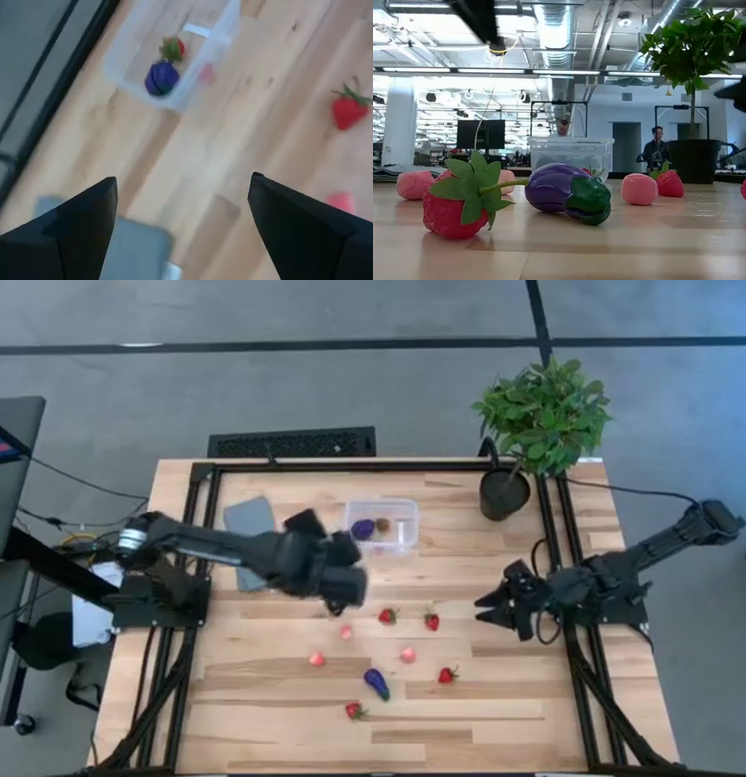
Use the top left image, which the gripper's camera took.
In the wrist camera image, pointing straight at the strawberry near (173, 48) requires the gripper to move up.
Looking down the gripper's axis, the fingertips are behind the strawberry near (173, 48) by 11 inches.
